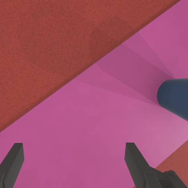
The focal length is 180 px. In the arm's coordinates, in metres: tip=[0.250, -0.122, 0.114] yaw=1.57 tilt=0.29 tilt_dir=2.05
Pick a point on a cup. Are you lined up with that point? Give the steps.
Cup: pixel (183, 98)
Where the gripper would land: (58, 122)
Offset right in the picture: about 0.150 m
Offset up in the picture: about 0.036 m
Picture right, in the arm's axes = (cos(yaw), sin(yaw)) = (cos(1.57), sin(1.57)) = (0.001, 1.000)
Picture up, in the arm's axes = (-sin(yaw), cos(yaw)) = (-1.000, 0.001)
Move = offset right * picture right + offset up * picture up = 0.150 * (0.001, 1.000) + 0.036 * (-1.000, 0.001) = (-0.036, 0.150) m
Goal = tip + move = (0.250, -0.122) + (-0.036, 0.150) = (0.214, 0.028) m
Distance to move = sqrt((-0.036)^2 + 0.150^2) = 0.154 m
Lined up (within 0.02 m)? 0.154 >= 0.02, so no
